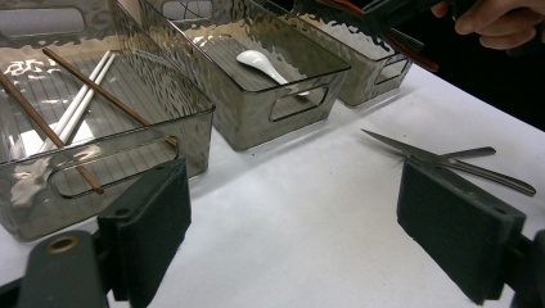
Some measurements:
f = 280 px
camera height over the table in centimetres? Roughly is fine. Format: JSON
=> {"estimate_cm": 21}
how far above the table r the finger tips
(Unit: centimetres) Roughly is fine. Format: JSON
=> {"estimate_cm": 13}
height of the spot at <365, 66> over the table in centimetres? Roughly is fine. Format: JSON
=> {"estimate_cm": 6}
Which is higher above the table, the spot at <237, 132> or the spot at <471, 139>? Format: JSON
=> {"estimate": "spot at <237, 132>"}
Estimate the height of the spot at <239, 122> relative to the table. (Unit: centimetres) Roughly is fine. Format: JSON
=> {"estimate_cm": 4}
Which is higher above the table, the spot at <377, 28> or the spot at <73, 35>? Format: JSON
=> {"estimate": "spot at <377, 28>"}
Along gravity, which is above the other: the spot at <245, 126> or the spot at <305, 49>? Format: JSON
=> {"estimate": "spot at <305, 49>"}
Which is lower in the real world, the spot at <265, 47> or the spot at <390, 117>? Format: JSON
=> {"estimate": "spot at <390, 117>"}
